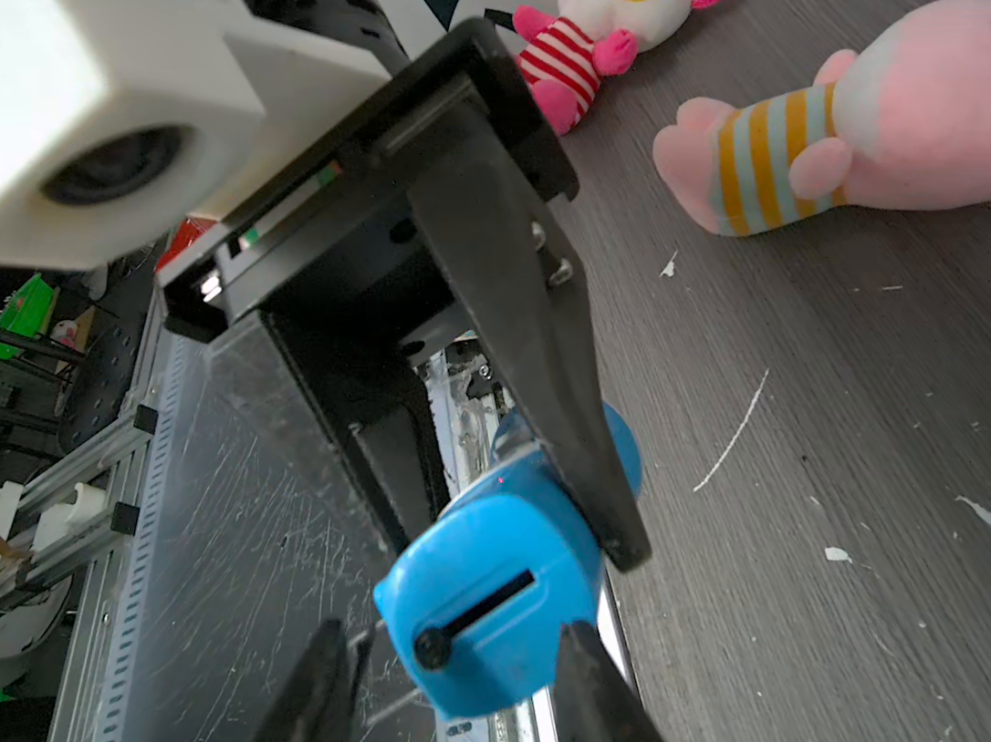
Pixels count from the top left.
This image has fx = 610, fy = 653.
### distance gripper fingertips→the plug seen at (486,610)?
roughly 0.9 centimetres

